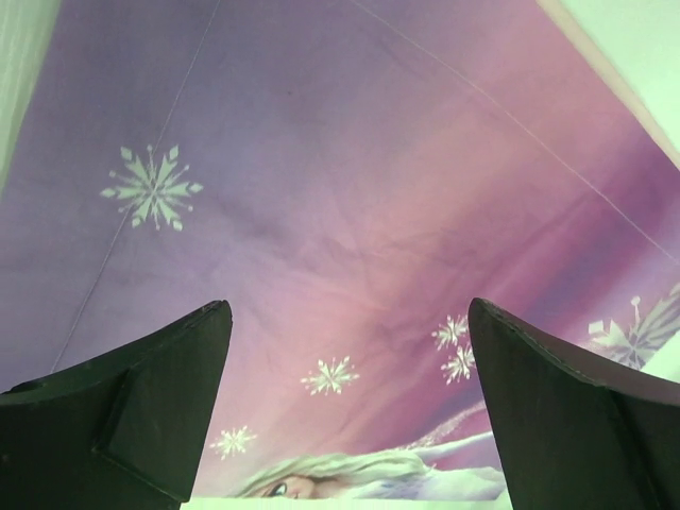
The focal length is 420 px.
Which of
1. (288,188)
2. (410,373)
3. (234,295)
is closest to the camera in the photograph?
(288,188)

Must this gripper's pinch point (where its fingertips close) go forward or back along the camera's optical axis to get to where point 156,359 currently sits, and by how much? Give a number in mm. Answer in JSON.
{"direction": "back", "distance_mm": 55}

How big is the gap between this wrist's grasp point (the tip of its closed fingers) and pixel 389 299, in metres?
0.130

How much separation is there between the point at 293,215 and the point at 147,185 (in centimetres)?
7.2

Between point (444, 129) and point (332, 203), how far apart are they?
0.072 metres

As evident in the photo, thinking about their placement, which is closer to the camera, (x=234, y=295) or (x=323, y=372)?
(x=234, y=295)

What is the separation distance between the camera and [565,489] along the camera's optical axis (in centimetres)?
8.3

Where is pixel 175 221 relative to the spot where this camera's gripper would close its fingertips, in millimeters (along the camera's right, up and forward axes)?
(-84, 36, 53)

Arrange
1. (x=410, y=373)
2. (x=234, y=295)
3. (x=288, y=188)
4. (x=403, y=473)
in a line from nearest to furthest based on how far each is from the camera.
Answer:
(x=288, y=188) → (x=234, y=295) → (x=410, y=373) → (x=403, y=473)

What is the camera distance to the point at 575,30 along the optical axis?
0.697 feet

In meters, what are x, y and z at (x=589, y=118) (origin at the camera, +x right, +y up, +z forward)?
(0.146, 0.082, 0.246)

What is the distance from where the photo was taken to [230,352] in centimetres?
26.2

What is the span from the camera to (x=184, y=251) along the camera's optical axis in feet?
0.698

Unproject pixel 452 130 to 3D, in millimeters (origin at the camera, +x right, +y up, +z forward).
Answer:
(57, 68, 223)

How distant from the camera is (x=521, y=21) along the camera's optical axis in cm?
20.1

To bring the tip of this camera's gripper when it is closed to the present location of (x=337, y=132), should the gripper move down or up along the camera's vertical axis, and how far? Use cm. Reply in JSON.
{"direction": "up", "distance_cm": 8.0}

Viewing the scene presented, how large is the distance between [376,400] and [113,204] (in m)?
0.242

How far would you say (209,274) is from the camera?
0.225 meters

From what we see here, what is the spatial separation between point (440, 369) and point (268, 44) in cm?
26.5

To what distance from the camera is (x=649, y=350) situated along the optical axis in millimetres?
444

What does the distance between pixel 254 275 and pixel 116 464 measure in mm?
160

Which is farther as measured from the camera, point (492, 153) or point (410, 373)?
point (410, 373)

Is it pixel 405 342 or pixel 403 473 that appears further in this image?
pixel 403 473

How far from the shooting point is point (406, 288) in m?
0.275

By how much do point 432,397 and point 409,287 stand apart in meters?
0.134

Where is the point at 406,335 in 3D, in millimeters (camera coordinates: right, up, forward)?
(44, -57, 298)

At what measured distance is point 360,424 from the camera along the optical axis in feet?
1.152
